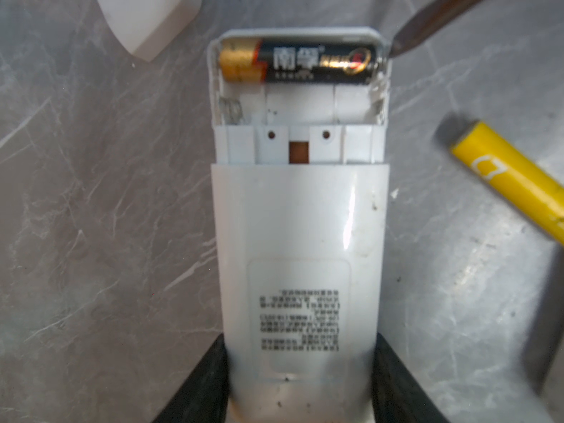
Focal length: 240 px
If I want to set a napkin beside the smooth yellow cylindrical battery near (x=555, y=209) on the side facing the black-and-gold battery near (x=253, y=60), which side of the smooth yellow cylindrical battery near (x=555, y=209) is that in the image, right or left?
left
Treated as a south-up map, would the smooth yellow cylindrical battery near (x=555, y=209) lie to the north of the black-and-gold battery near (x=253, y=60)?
yes
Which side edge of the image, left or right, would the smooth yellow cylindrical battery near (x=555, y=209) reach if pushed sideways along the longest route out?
left
